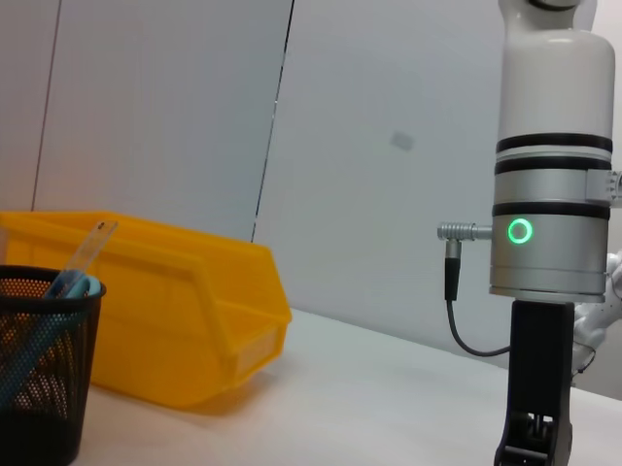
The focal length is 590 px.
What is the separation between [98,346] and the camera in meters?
0.470

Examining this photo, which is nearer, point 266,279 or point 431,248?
point 266,279

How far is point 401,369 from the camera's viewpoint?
2.224 feet

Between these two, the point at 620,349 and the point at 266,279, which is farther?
the point at 620,349

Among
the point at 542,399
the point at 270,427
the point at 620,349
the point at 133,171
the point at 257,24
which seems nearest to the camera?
the point at 542,399

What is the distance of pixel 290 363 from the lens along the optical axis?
24.63 inches

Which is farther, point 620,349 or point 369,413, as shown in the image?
point 620,349

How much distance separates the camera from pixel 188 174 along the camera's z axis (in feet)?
2.416

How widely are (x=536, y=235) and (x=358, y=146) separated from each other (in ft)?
1.713

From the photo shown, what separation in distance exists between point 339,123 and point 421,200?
163mm

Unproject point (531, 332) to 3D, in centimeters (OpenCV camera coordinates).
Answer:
(13.4, 5.8, 35.4)

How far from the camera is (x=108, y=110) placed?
0.592 meters

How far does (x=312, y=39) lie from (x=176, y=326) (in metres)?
0.562

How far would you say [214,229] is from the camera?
82.1 cm

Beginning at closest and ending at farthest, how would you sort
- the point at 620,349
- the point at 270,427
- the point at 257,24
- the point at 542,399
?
the point at 542,399
the point at 270,427
the point at 257,24
the point at 620,349

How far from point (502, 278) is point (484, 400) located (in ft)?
1.012

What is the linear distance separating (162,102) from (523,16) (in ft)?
1.389

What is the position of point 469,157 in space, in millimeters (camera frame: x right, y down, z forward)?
(221, -104, 795)

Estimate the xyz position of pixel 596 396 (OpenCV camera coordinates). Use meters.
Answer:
(0.344, 0.191, 0.706)

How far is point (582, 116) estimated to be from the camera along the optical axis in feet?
1.117

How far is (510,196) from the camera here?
35.7 cm

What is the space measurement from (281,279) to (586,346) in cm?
132.9

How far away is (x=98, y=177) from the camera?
59.9 centimetres
